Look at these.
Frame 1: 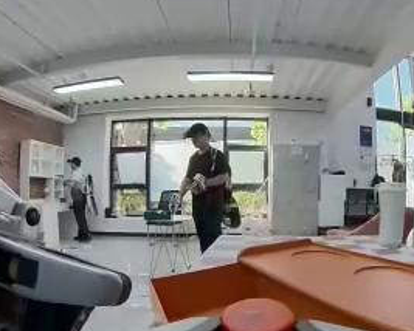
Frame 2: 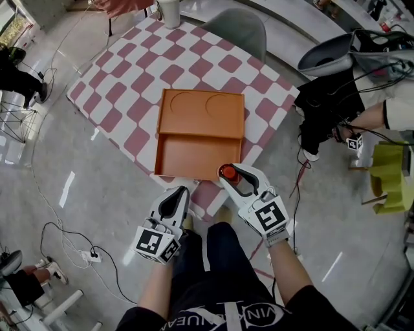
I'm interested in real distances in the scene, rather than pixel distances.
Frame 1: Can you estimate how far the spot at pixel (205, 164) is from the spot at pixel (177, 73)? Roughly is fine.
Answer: Straight line: 8 feet.
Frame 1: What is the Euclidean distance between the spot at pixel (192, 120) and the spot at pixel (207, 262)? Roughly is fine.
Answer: Somewhere around 16 feet.
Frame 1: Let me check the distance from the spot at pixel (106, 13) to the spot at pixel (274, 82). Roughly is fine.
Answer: Looks like 9 feet.
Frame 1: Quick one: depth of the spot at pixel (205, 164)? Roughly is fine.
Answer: Looks like 7 feet.
